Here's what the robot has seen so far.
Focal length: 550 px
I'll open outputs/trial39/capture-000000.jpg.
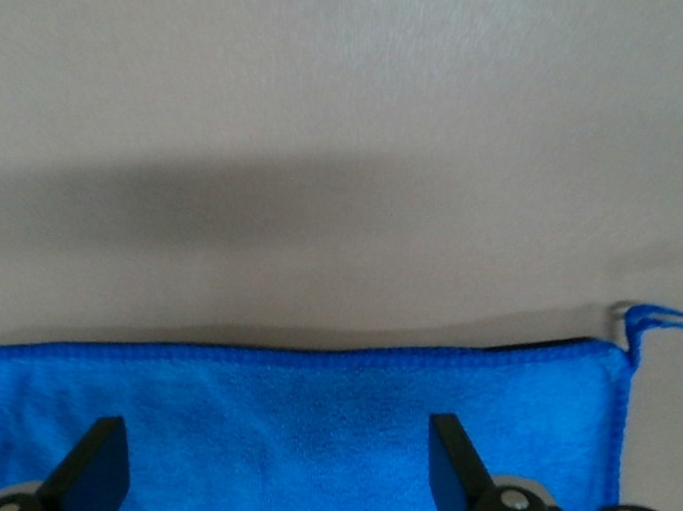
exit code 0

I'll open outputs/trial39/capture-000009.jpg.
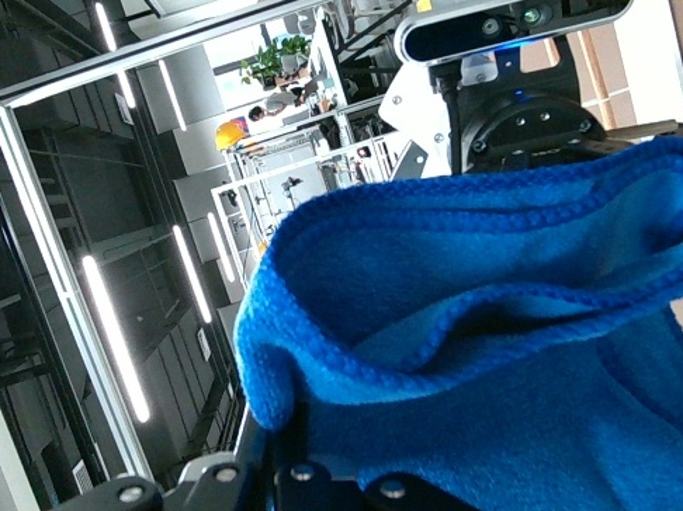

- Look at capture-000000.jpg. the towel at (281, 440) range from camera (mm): 206
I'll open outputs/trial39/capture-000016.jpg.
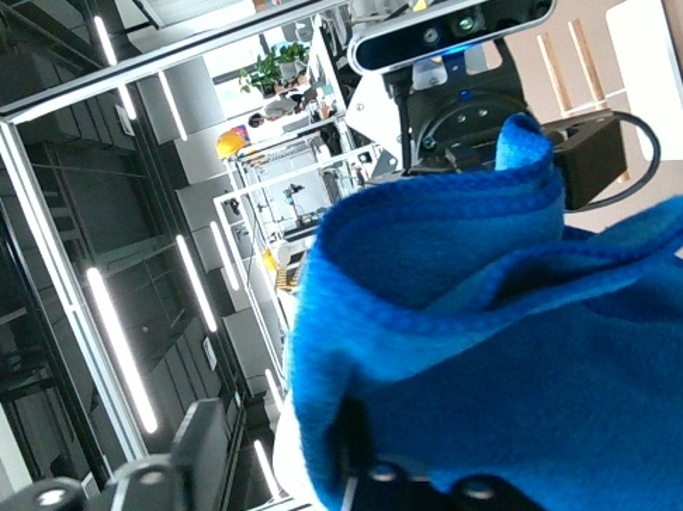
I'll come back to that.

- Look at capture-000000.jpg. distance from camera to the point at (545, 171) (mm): 181
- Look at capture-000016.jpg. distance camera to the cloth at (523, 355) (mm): 153
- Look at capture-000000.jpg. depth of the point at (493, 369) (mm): 197
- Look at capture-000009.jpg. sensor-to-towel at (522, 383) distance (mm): 154
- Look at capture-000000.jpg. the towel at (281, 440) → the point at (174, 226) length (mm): 89
